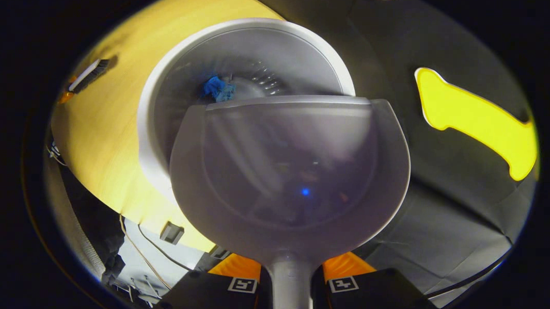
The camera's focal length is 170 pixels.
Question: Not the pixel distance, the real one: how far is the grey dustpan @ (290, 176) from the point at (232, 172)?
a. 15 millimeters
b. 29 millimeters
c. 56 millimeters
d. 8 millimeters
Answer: c.

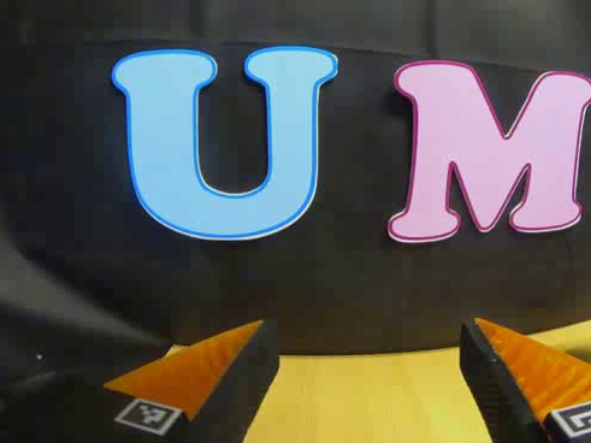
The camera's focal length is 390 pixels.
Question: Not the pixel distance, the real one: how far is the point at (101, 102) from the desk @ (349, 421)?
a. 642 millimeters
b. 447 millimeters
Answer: a.

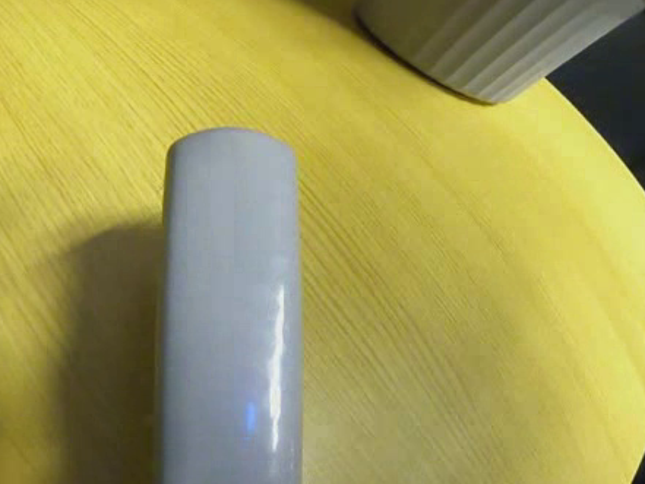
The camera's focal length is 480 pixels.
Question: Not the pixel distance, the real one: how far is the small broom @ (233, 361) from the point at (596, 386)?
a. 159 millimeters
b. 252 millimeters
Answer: b.

